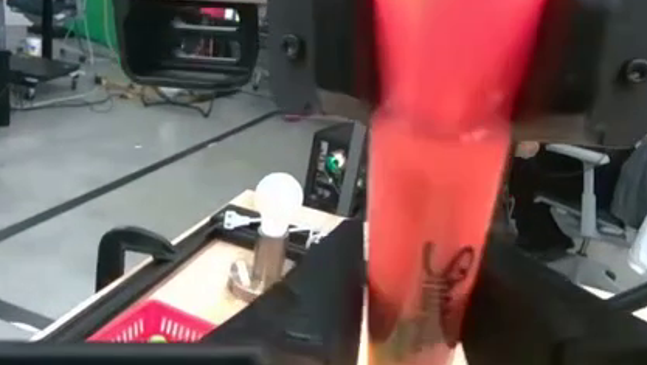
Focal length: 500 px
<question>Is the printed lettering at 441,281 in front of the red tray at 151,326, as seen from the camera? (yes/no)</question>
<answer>Yes.</answer>
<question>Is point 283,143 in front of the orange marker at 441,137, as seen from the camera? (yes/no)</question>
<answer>No.</answer>
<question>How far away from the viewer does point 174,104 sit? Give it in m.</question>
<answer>About 4.555 m.</answer>
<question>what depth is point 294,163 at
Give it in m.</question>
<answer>About 3.685 m.</answer>
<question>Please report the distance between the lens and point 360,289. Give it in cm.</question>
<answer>About 9.0 cm.</answer>
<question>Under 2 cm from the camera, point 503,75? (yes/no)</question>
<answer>No.</answer>
